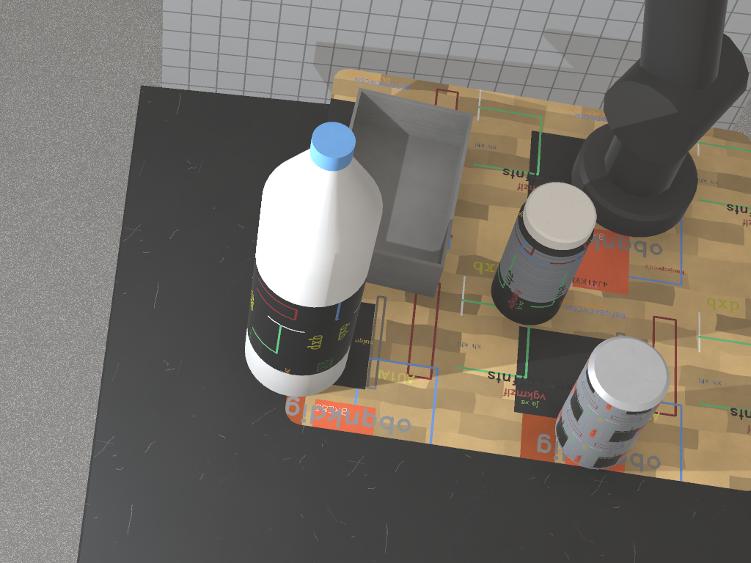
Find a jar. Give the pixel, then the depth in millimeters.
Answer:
[543, 253], 1250 millimeters

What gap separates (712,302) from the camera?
139.3 centimetres

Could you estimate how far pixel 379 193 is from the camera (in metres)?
1.12

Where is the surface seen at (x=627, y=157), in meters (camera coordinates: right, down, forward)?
(0.223, -0.109, 1.365)

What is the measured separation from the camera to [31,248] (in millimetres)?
2410

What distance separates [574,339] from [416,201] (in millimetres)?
191

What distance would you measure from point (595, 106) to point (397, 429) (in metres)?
0.82

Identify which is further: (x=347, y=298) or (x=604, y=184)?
(x=604, y=184)

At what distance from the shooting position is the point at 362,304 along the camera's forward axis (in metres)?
1.35

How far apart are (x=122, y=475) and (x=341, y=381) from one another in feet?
0.66

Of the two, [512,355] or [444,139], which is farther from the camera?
[444,139]

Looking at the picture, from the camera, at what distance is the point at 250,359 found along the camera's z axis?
1.29 meters

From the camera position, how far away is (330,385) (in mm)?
1299

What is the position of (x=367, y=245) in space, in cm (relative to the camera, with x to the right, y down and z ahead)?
(-0.6, -2.6, 111.3)

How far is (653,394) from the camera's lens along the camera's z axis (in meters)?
1.20

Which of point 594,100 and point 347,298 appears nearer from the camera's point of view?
point 347,298

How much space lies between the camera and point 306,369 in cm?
125.0

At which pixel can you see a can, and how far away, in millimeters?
[612, 402], 1192 millimeters

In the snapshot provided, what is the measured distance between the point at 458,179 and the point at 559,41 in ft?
1.88
